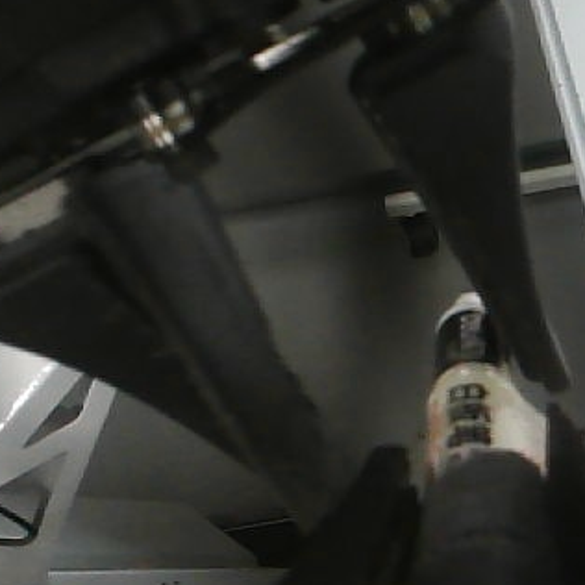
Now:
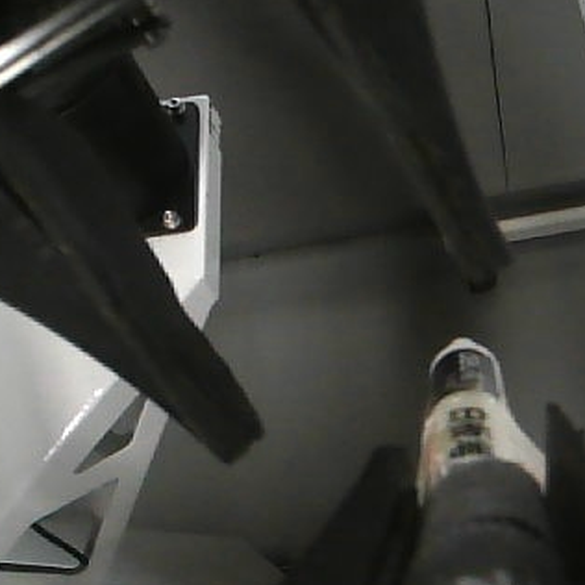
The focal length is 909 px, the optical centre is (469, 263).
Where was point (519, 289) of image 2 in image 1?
hidden
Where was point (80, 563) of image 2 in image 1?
[29, 534]
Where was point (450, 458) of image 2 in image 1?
moved
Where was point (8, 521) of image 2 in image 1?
out of view
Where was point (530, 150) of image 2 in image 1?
hidden
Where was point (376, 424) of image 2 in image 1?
[318, 388]
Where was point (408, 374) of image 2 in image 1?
[350, 339]
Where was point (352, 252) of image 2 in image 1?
[293, 217]
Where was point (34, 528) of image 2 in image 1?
out of view
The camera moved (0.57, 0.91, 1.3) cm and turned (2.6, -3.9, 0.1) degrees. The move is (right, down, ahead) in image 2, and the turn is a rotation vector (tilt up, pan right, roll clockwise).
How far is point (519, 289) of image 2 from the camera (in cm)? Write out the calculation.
In image 1: hidden, so can't triangulate
Depth by eye ~ 125.5 cm
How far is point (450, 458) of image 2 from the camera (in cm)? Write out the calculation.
In image 1: it moved, so can't triangulate
Depth by eye ~ 11.4 cm
